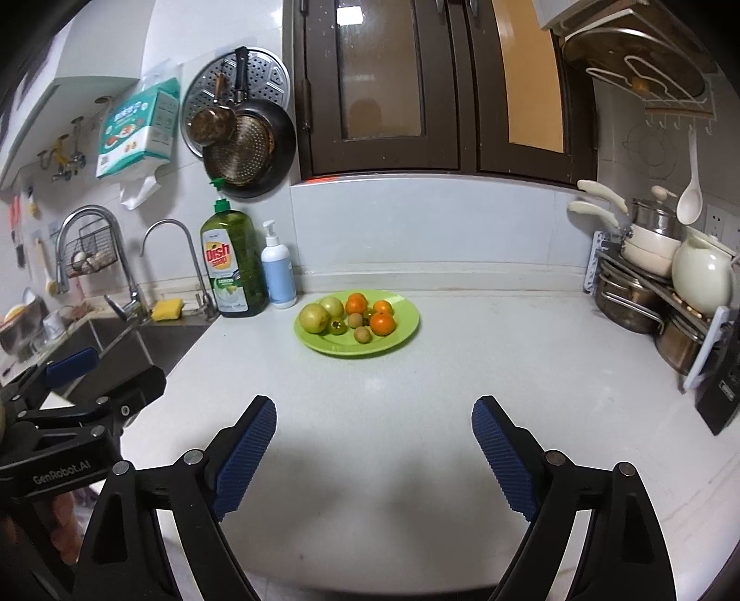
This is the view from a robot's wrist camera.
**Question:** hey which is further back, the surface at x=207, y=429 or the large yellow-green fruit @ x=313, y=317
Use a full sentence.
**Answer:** Ranking the surface at x=207, y=429 and the large yellow-green fruit @ x=313, y=317 by depth, the farther comes out as the large yellow-green fruit @ x=313, y=317.

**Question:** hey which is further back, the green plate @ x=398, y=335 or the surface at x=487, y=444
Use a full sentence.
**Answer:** Ranking the green plate @ x=398, y=335 and the surface at x=487, y=444 by depth, the farther comes out as the green plate @ x=398, y=335.

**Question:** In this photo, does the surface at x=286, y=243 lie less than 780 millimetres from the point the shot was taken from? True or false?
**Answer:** True.

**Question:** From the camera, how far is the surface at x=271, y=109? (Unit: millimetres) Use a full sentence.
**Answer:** The estimated depth of the surface at x=271, y=109 from the camera is 430 millimetres.

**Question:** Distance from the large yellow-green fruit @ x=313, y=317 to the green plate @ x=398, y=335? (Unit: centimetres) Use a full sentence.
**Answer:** The large yellow-green fruit @ x=313, y=317 lies at a distance from the green plate @ x=398, y=335 of about 14 centimetres.

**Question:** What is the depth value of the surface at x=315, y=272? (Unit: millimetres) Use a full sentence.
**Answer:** The surface at x=315, y=272 is at a depth of 641 millimetres.

